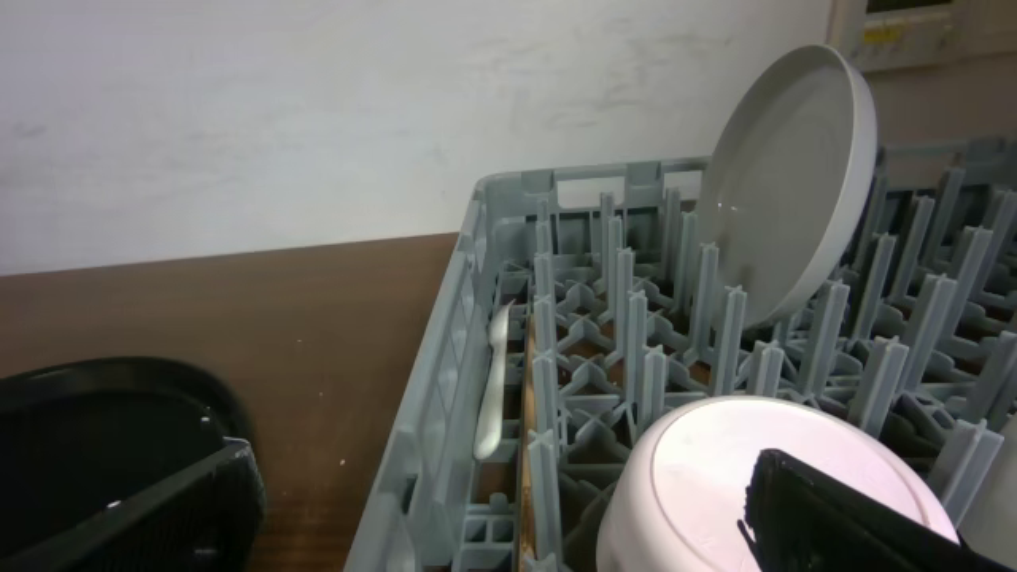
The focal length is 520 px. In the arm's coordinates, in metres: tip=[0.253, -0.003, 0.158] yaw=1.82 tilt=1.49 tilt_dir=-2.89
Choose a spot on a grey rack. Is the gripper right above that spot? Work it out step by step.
Grey rack: pixel (892, 355)
Where the gripper would land: below the picture
Gap right in the picture: about 0.167 m
Gap up in the picture: about 0.122 m
Picture right, in the arm's axes = (cos(yaw), sin(yaw)) = (cos(1.82), sin(1.82)) = (-0.247, 0.969)
Picture up, in the arm's axes = (-sin(yaw), cos(yaw)) = (-0.969, -0.247)
Move = gap right * picture right + gap up * picture up = 0.167 * (-0.247, 0.969) + 0.122 * (-0.969, -0.247) = (-0.159, 0.132) m
Target = tip + move = (0.253, -0.003) + (-0.159, 0.132) = (0.094, 0.129) m
Length of the move = sqrt((-0.159)^2 + 0.132^2) = 0.207 m
Lined up (within 0.02 m)? 0.207 >= 0.02, so no
